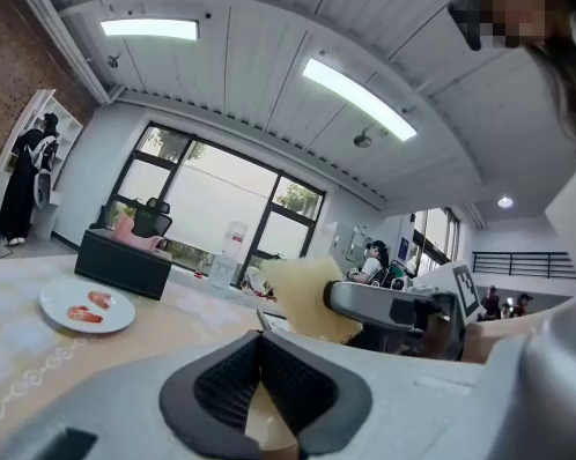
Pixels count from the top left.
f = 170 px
Question: From where this photo was taken, how far away is point (156, 103) (meters)?
Answer: 2.17 m.

Question: is point (307, 102) behind point (273, 200) depth-wise
Answer: No.

Question: Range to point (364, 169) (meters)?
Answer: 2.90 m.

